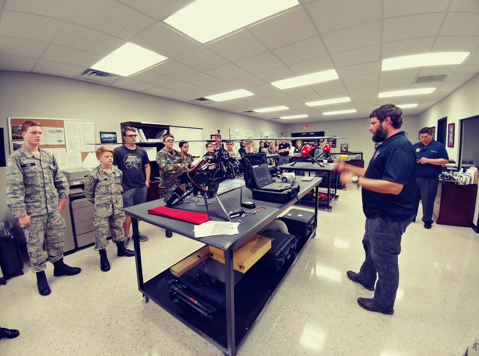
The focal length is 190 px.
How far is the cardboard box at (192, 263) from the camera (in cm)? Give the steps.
Endpoints: (171, 273), (209, 249)
Physical size: about 39.4 cm
Size in pixels = sqrt((209 - 171)^2 + (273 - 249)^2) = 45 px
Depth = focal length * physical size / size in pixels = 190 * 39.4 / 45 = 166.4 cm
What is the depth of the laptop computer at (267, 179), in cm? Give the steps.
Endpoints: (252, 166), (282, 191)
Physical size: about 38.4 cm
Size in pixels = sqrt((282 - 252)^2 + (191 - 166)^2) = 39 px
Depth = focal length * physical size / size in pixels = 190 * 38.4 / 39 = 187.1 cm
